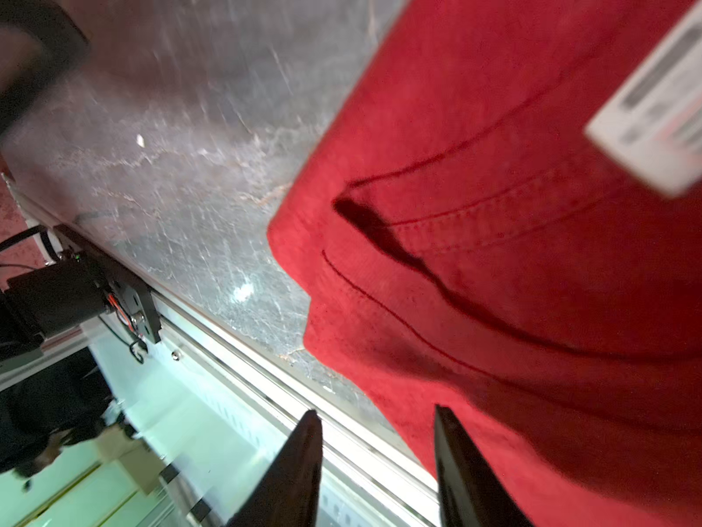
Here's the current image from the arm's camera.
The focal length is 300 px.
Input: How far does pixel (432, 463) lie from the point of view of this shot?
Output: Somewhere near 13.7 centimetres.
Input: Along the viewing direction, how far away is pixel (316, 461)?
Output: I'd say 9.1 centimetres.
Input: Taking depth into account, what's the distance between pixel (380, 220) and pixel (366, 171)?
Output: About 1.6 centimetres apart.
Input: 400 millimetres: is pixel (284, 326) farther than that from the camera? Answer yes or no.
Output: No
